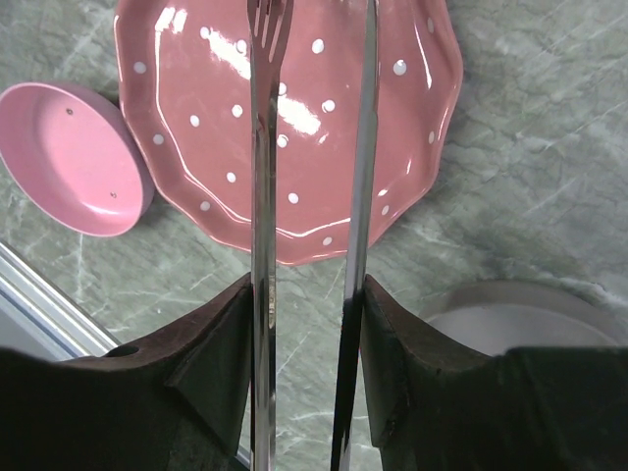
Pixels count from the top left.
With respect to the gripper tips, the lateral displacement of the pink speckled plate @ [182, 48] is 7.7 centimetres left.
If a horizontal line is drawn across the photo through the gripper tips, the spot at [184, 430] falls below it.
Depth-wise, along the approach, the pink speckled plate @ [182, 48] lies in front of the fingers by 14.4 centimetres.
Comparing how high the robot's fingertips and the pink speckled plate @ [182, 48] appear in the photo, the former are lower.
